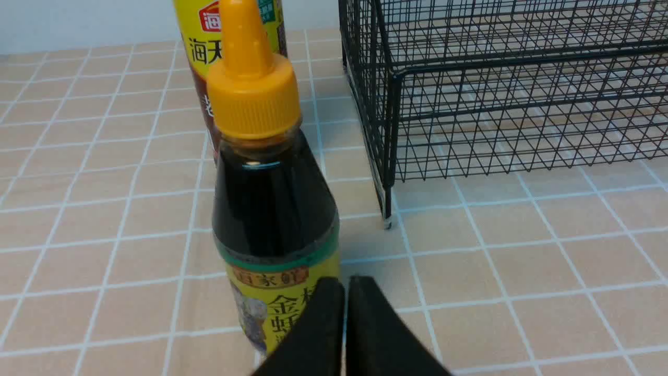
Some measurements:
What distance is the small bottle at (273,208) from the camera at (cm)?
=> 18 centimetres.
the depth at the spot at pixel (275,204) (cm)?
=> 18 centimetres.
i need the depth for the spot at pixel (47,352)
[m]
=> 0.26 metres.
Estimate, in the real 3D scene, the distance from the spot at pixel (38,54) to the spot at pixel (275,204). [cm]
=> 50 centimetres.
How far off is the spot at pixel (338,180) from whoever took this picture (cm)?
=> 36 centimetres.
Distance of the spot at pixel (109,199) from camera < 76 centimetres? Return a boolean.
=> True
